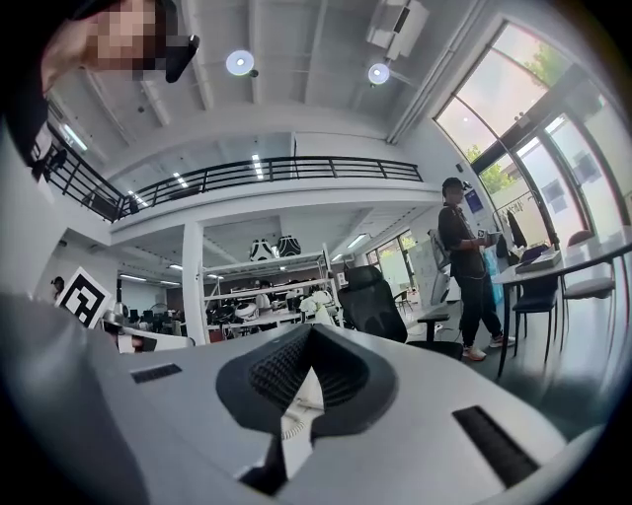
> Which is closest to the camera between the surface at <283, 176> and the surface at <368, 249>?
It's the surface at <283, 176>.
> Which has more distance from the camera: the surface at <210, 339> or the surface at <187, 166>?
the surface at <187, 166>
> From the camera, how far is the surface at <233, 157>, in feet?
That's 15.0 ft.
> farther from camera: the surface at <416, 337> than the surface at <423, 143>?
No
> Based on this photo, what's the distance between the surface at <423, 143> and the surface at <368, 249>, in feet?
My estimate is 13.9 ft.
